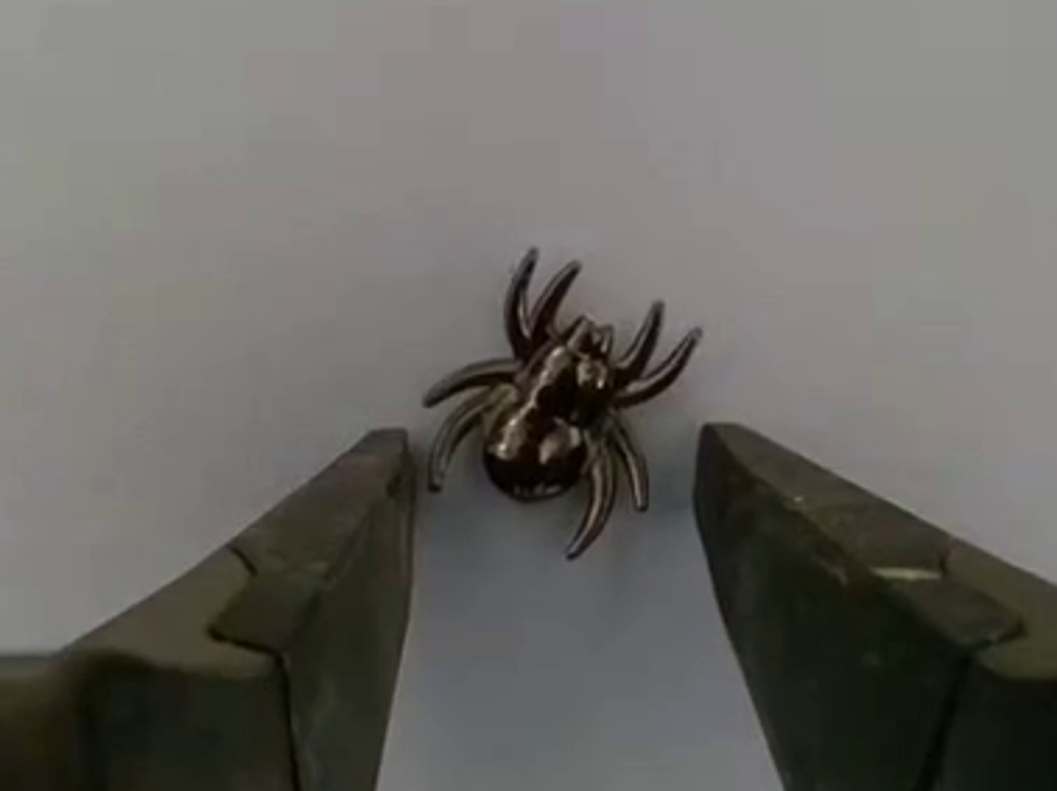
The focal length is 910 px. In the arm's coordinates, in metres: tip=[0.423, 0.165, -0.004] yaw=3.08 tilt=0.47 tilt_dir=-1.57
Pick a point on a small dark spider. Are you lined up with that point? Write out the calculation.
Small dark spider: pixel (552, 412)
Going straight down, the gripper lands at: (556, 482)
Gap right in the image: about 0.000 m
Gap up in the image: about 0.008 m
Image right, in the arm's axes = (cos(yaw), sin(yaw)) = (cos(3.08), sin(3.08)) = (-0.998, 0.062)
Image up, in the arm's axes = (-sin(yaw), cos(yaw)) = (-0.062, -0.998)
Move = gap right * image right + gap up * image up = 0.000 * (-0.998, 0.062) + 0.008 * (-0.062, -0.998) = (0.000, -0.008) m
Target = tip + move = (0.423, 0.165) + (0.000, -0.008) = (0.423, 0.157) m
Length of the move = sqrt(0.000^2 + (-0.008)^2) = 0.008 m
Lined up (within 0.02 m)? 0.008 < 0.02, so yes
